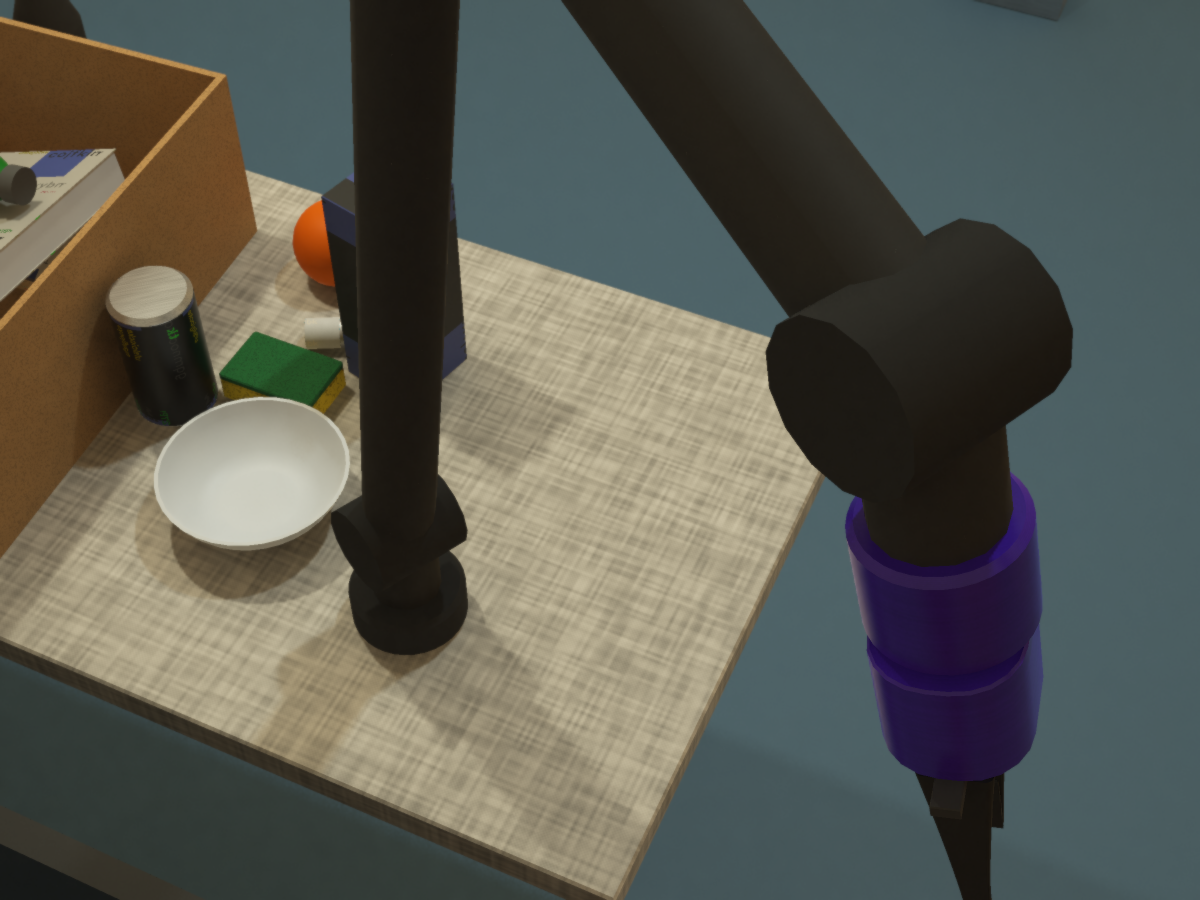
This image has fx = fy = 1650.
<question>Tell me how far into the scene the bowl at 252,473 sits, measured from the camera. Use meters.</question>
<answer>1.29 metres</answer>
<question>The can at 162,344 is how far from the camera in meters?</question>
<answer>1.26 metres</answer>
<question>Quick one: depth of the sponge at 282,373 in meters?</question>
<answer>1.33 metres</answer>
